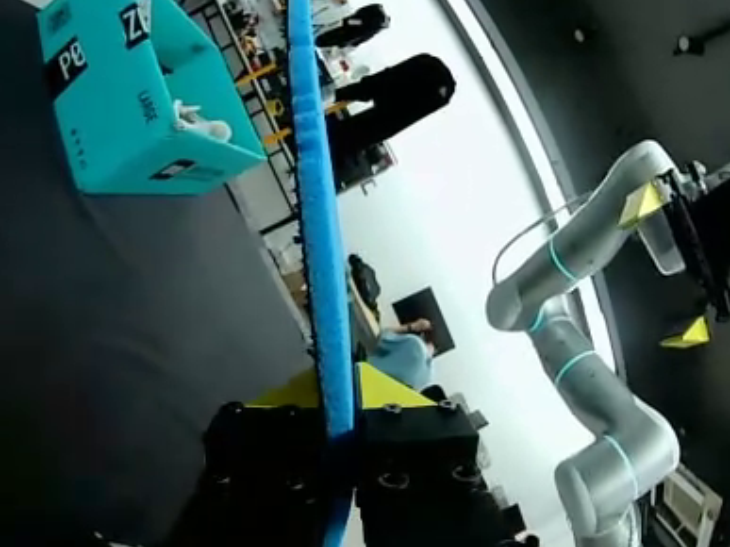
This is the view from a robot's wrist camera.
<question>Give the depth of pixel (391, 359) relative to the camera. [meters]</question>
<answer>2.57 meters</answer>
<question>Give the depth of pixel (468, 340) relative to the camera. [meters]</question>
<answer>3.51 meters</answer>
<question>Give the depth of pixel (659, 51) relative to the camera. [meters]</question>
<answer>1.86 meters</answer>
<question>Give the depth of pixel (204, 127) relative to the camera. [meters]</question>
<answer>0.57 meters</answer>
